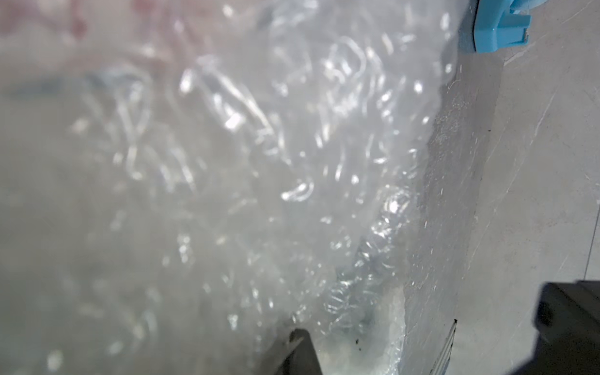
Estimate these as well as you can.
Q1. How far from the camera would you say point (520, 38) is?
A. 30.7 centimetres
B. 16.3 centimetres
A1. A

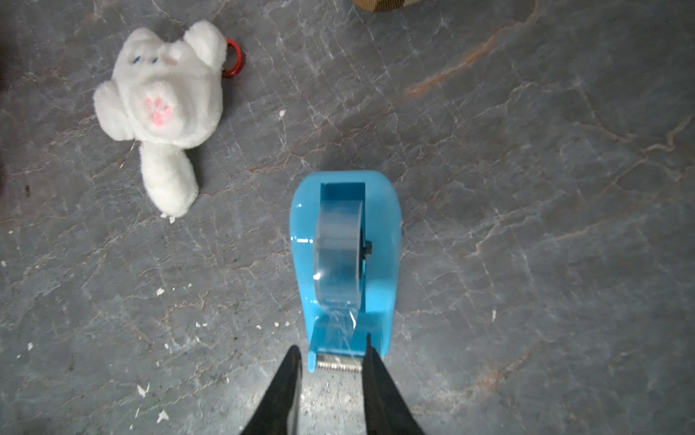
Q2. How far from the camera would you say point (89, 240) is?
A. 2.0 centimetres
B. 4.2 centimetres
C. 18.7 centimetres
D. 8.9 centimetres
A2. C

